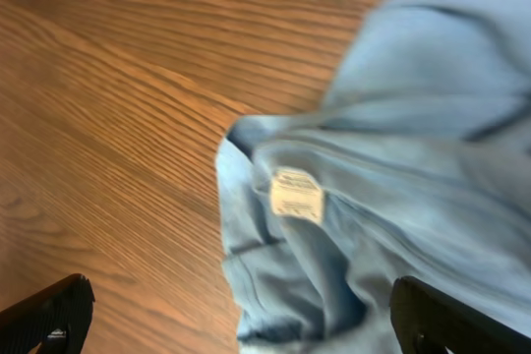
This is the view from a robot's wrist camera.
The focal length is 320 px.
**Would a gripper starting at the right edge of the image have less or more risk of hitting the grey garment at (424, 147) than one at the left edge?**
More.

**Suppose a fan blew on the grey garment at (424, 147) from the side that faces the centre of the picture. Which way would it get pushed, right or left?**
Right.

